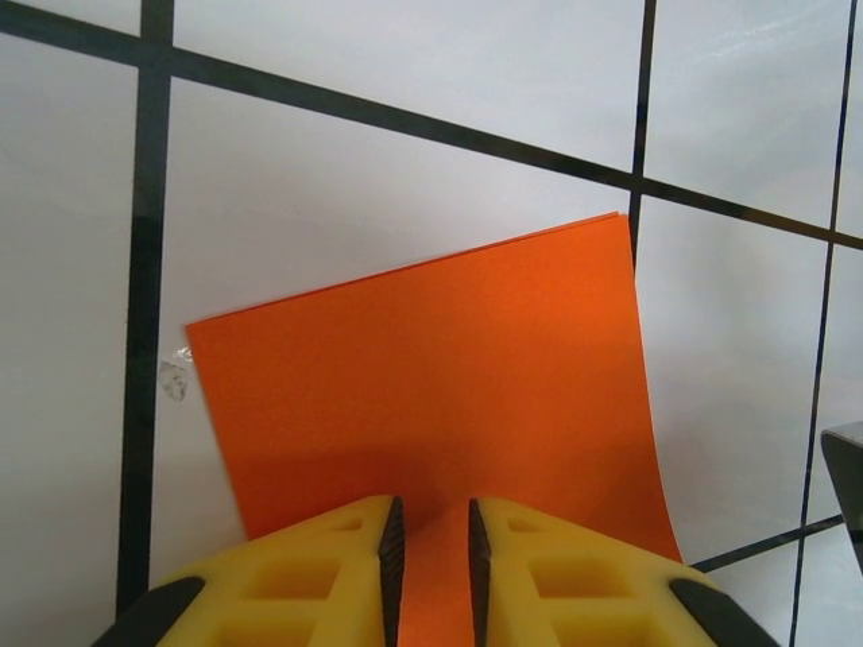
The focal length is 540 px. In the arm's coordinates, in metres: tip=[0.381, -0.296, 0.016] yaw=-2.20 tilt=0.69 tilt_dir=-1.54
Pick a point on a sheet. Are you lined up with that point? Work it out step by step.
Sheet: at (432, 378)
Where the gripper would land if it went straight down: (420, 510)
Offset right in the picture: about 0.002 m
Offset up in the picture: about 0.024 m
Picture right, in the arm's axes = (cos(yaw), sin(yaw)) = (cos(-2.20), sin(-2.20)) = (-0.589, -0.808)
Picture up, in the arm's axes = (-sin(yaw), cos(yaw)) = (0.808, -0.589)
Move = offset right * picture right + offset up * picture up = 0.002 * (-0.589, -0.808) + 0.024 * (0.808, -0.589) = (0.018, -0.016) m
Target = tip + move = (0.381, -0.296) + (0.018, -0.016) = (0.399, -0.312) m
Length of the move = sqrt(0.018^2 + (-0.016)^2) = 0.024 m
Lined up (within 0.02 m)? 0.024 >= 0.02, so no
